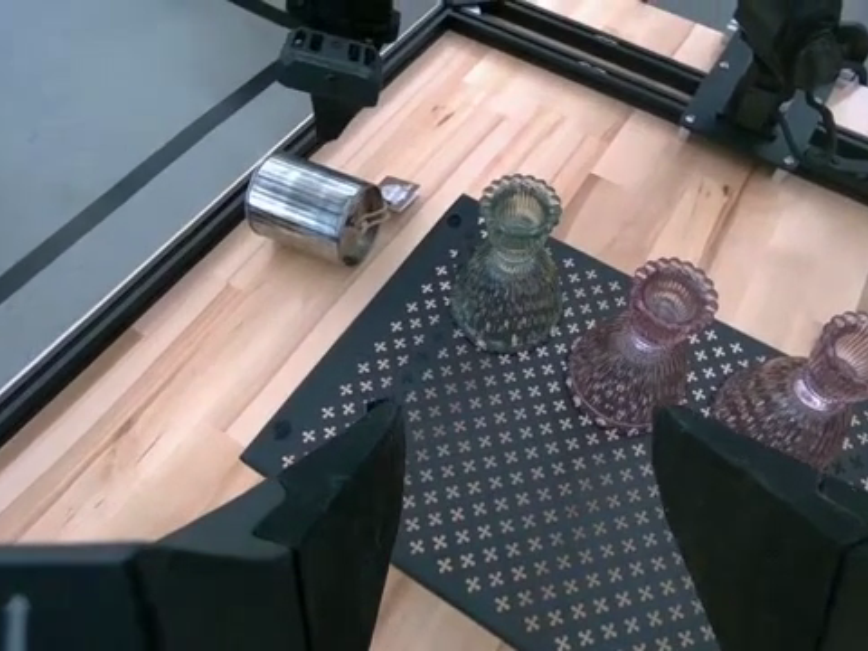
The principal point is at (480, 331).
(1) What is the position of the small paper tag expressed in the camera frame? Axes: x right, y forward, z up. Answer in centimetres.
Solution: (-7.7, 56.3, 13.5)
